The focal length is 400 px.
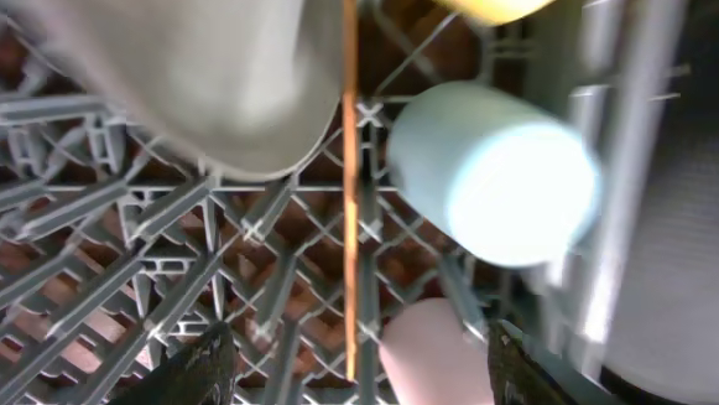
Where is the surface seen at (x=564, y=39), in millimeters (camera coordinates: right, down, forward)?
(103, -82, 198)

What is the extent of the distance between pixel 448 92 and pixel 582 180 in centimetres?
7.9

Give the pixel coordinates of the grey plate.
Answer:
(204, 77)

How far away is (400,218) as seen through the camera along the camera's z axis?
0.864 feet

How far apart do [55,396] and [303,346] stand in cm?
19.8

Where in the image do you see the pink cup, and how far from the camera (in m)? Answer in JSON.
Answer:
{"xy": [432, 362], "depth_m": 0.228}

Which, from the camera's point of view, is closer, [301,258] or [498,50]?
[498,50]

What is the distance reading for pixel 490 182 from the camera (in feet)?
0.463

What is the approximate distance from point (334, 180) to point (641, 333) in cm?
26.4

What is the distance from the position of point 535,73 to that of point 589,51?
0.159 feet

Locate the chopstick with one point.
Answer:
(349,201)

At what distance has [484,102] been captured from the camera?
0.165 metres

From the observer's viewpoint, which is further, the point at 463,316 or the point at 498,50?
the point at 498,50

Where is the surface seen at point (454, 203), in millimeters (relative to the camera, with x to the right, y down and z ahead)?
(34, 0, 145)

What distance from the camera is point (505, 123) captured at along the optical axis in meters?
0.139

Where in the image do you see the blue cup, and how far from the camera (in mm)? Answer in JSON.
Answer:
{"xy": [494, 164], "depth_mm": 138}

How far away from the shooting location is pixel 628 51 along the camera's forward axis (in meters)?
0.154

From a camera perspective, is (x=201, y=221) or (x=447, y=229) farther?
(x=201, y=221)

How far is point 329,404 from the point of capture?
31.2 cm

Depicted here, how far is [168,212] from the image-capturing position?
0.213 metres

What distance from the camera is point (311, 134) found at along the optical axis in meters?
0.182
